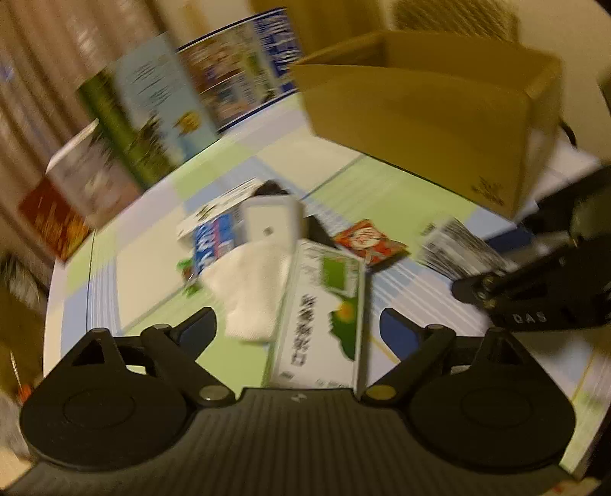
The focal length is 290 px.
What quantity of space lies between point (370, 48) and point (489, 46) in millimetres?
216

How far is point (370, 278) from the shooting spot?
24.0 cm

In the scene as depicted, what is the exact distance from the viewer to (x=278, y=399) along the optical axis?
5.8cm

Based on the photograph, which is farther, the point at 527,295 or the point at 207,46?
the point at 207,46

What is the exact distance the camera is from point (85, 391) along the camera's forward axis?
48 mm

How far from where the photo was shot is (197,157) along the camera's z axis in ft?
1.823

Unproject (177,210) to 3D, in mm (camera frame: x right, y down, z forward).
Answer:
(-195, -50, 431)

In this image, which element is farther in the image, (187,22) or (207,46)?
(187,22)

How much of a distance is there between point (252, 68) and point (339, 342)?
61.2 cm

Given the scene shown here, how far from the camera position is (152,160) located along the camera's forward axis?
0.509 metres

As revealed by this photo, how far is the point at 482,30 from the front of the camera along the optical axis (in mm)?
491

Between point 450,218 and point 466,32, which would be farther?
point 466,32

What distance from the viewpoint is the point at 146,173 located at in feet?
1.685

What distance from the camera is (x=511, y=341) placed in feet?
0.233

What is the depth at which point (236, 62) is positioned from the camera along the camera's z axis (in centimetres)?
53.2

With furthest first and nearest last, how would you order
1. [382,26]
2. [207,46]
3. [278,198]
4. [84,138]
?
1. [382,26]
2. [207,46]
3. [84,138]
4. [278,198]

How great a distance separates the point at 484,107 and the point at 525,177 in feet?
0.242

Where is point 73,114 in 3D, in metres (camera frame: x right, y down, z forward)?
(-1.076, -0.610, 0.943)

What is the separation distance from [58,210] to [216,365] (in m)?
0.494

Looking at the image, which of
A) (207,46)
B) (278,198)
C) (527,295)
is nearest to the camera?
(527,295)

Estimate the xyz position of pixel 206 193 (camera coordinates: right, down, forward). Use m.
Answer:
(-0.149, -0.078, 0.438)

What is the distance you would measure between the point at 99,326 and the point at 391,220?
0.394 metres

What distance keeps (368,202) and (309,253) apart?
0.420 feet
